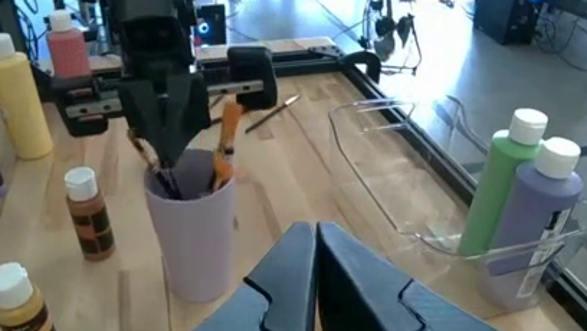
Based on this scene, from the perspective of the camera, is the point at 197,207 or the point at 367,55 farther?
the point at 367,55

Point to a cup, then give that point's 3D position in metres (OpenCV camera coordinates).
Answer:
(190, 226), at (-0.084, 0.050, 0.377)

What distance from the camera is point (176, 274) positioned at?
0.42 meters

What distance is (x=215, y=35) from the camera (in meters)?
2.39

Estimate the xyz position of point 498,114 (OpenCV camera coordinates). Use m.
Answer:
(1.076, -0.268, 2.479)

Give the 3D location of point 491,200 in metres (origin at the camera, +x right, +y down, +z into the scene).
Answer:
(0.183, 0.033, 0.435)

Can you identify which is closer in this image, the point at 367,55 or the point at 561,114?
the point at 367,55

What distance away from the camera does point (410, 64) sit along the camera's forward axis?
2.94 meters

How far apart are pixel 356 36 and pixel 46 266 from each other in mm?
3007

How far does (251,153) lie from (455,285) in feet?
1.03

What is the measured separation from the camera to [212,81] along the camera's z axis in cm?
40.1

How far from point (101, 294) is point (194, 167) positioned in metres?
0.16

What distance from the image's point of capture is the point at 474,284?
0.47 m

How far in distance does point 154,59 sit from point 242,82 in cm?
7.5

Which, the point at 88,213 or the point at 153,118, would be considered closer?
the point at 153,118

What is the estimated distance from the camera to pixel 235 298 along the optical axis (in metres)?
0.07

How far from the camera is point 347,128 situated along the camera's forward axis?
27.90 inches

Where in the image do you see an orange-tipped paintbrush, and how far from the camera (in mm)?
(228, 130), 388 mm

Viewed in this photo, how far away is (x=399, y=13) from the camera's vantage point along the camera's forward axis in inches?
110.77
